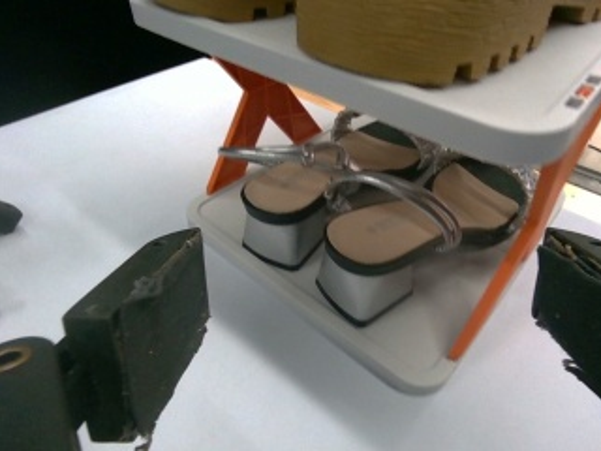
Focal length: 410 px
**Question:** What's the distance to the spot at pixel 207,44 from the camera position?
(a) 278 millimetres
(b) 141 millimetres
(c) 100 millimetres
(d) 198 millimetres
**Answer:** (d)

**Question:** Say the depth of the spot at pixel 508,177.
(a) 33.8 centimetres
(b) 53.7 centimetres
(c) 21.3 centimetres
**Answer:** (a)

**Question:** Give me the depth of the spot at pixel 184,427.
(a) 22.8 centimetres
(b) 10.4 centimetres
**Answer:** (a)

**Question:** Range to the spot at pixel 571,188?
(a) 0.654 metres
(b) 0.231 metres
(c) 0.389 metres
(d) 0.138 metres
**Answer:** (c)

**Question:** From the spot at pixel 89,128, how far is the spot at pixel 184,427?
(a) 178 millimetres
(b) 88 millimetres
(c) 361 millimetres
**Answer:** (c)

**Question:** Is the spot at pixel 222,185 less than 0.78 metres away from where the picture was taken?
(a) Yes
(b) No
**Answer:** (a)

